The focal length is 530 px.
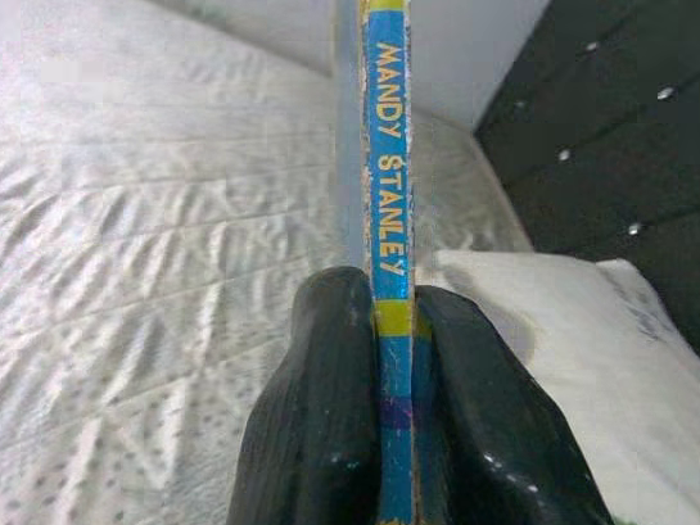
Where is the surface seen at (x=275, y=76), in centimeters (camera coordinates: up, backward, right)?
(41.8, -117.8, -16.6)

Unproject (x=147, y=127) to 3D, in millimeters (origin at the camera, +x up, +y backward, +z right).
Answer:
(207, -804, -310)

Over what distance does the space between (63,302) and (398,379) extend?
0.51 metres

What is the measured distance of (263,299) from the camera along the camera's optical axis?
2.057 ft

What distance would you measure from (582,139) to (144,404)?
0.89 meters

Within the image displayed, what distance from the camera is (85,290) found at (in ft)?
1.74

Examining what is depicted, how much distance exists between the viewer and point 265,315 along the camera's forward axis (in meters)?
0.61

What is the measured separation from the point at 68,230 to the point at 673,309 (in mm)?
777

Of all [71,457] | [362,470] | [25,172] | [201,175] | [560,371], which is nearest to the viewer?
[362,470]

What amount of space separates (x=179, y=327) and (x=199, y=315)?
0.03 metres

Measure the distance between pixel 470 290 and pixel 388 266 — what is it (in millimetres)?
584

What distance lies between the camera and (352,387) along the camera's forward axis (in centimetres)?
6.4

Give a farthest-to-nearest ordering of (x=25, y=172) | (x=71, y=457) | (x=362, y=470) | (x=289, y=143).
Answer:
(x=289, y=143)
(x=25, y=172)
(x=71, y=457)
(x=362, y=470)

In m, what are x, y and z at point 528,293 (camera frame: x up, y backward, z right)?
(-0.037, -0.622, 0.213)

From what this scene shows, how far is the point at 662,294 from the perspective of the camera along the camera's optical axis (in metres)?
0.74

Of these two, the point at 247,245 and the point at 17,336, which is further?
the point at 247,245

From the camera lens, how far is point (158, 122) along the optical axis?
82.8 centimetres

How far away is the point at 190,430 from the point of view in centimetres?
46.3

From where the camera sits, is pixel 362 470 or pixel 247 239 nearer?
pixel 362 470

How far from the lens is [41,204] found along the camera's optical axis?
1.951 feet

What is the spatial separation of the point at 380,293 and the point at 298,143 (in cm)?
92.2

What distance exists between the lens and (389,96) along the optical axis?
0.276 ft

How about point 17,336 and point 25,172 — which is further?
point 25,172
